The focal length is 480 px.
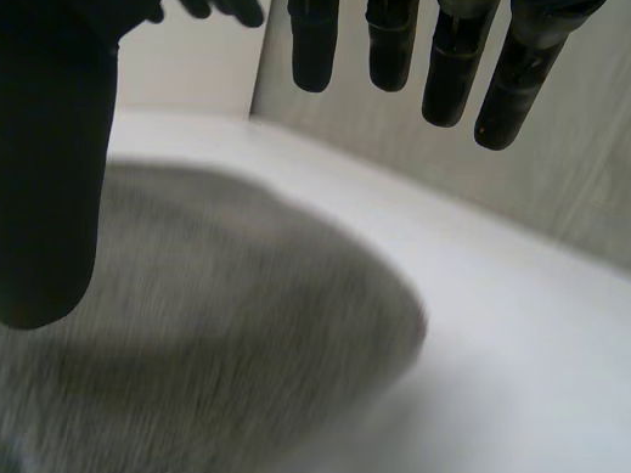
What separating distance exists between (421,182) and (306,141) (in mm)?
224

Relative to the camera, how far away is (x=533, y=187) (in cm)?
59.8

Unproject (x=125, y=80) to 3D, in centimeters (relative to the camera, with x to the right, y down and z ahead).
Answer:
(-28.4, -23.3, 71.1)

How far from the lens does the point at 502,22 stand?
0.602 m

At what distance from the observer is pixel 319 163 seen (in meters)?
0.721

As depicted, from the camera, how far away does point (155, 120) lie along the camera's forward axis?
0.717 m

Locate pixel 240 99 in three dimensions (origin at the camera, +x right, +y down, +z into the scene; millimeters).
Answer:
(-139, -252, 883)

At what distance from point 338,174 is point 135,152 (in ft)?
0.904

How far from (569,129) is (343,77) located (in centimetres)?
34.0

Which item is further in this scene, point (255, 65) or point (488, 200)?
point (255, 65)

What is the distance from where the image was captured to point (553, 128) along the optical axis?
579 millimetres

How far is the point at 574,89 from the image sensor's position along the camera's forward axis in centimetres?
56.3

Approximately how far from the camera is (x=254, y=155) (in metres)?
0.695

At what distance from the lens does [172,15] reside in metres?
0.715

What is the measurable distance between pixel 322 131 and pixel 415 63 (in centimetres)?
18.5

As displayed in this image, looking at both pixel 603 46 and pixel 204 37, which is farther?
pixel 204 37

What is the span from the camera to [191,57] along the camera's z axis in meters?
0.773

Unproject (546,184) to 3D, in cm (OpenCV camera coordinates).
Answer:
(27.8, -6.3, 58.9)

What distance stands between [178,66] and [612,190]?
0.631m

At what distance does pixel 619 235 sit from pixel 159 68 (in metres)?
0.666
